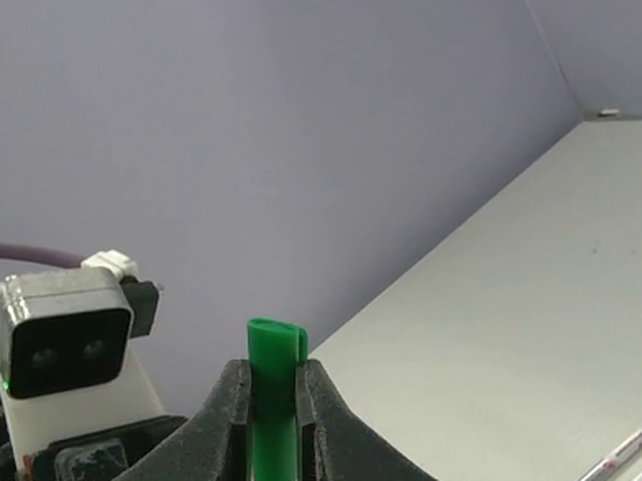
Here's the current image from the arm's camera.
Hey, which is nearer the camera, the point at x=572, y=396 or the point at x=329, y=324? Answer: The point at x=572, y=396
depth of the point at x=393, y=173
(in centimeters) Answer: Around 84.9 cm
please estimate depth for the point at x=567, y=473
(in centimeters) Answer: Around 43.9 cm
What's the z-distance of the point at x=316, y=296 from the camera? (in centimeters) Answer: Around 83.6 cm
